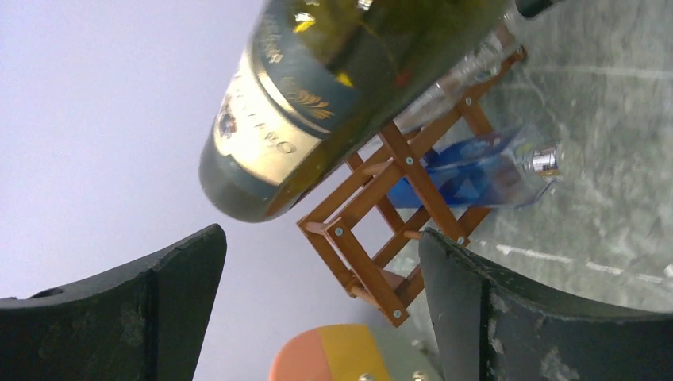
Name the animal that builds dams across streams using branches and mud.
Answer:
The beaver
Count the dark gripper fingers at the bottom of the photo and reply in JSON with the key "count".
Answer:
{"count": 2}
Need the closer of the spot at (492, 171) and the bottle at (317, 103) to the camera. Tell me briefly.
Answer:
Pretty sure it's the bottle.
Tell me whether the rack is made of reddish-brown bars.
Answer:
Yes, it is.
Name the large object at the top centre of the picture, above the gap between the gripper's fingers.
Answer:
It is a green glass wine bottle with a label.
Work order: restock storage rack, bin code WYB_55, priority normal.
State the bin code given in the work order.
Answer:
WYB_55
